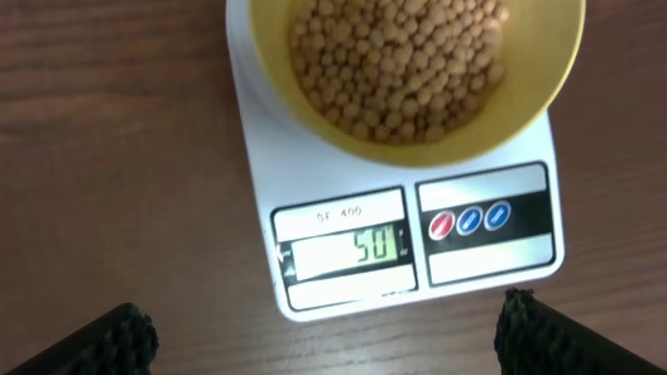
Prompt: Let me know how far beyond the pale-yellow bowl at <414, 41> the white scale at <414, 226> sits along the viewing direction.
A: 0.03 m
B: 0.02 m
Response: A: 0.03 m

Prompt: distance camera the point at <436, 313>
A: 0.14 m
B: 0.08 m
C: 0.23 m
Response: C: 0.23 m

Prompt: From where this photo was taken, how far away is the point at <518, 53>?
A: 0.09 m
B: 0.17 m
Response: B: 0.17 m

Prompt: What's the range from the camera to the point at <488, 195>?
A: 0.21 m
B: 0.11 m
Response: A: 0.21 m

Prompt: The point at <483, 174> — depth?
A: 0.40 m
B: 0.76 m
C: 1.45 m
D: 0.21 m
Response: D: 0.21 m

Prompt: What's the straight distance from the pale-yellow bowl at <414, 41> over to the point at <488, 195>?
A: 0.38 m
B: 0.04 m
C: 0.18 m
D: 0.09 m
Response: D: 0.09 m

